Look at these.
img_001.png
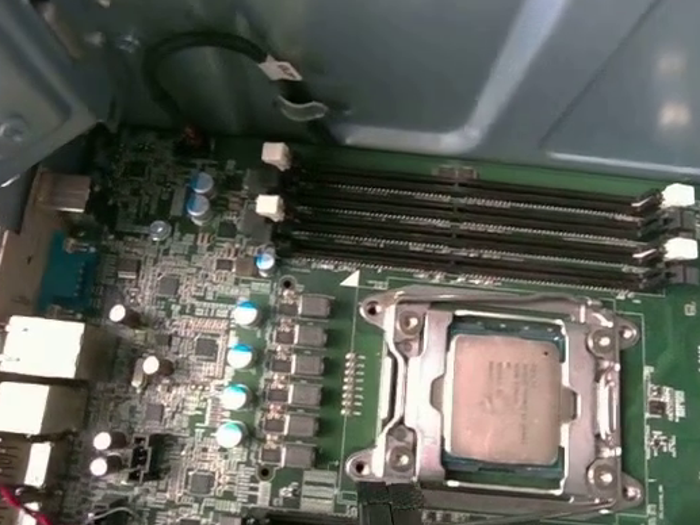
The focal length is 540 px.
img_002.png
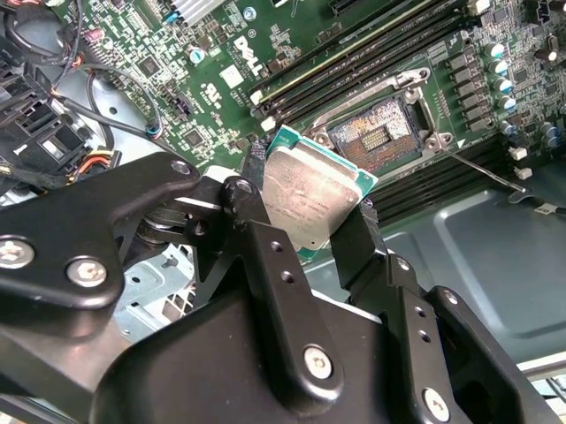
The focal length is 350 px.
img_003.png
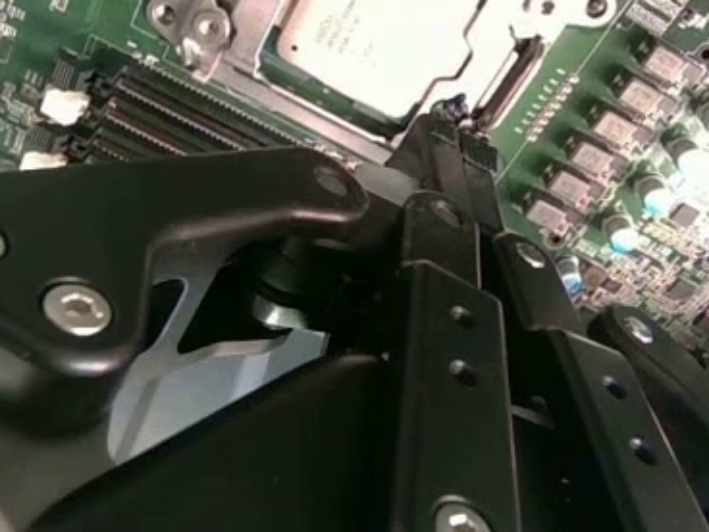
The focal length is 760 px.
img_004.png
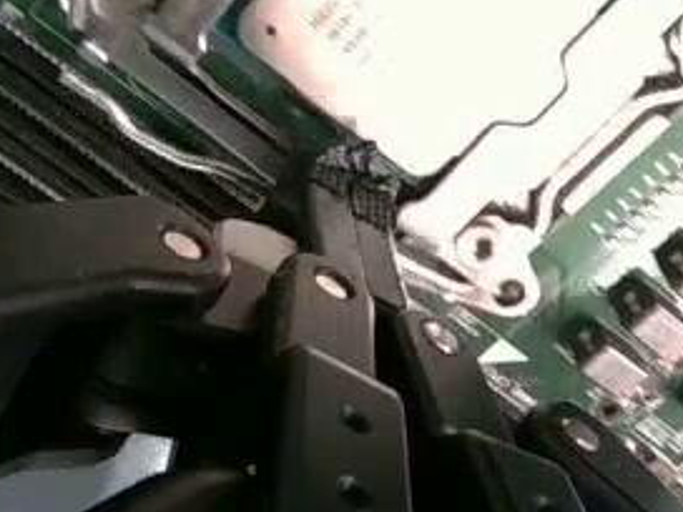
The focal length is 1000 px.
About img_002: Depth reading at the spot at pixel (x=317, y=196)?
Around 0.146 meters.

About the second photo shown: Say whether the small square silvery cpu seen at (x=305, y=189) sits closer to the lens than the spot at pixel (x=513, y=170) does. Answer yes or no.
Yes.

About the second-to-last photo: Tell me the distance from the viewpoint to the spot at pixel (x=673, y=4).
Around 0.182 meters.

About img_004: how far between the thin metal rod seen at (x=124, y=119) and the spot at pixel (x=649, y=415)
Around 0.109 meters.

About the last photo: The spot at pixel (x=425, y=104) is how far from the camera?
Around 0.150 meters.

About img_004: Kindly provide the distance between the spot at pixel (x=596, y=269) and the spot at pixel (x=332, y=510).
Around 0.104 meters.

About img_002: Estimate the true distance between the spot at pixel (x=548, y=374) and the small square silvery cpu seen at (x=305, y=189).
Around 0.169 meters.

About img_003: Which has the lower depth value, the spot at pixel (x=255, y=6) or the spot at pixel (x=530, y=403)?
The spot at pixel (x=530, y=403).

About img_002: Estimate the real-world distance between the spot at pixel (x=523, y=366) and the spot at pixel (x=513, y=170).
Around 0.158 meters.

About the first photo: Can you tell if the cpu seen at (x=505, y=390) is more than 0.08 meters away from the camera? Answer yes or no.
Yes.

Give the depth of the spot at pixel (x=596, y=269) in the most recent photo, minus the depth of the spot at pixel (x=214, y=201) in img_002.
0.059 meters.

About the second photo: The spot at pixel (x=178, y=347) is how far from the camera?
Around 0.059 meters.

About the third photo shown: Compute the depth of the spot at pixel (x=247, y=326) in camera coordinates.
Around 0.110 meters.

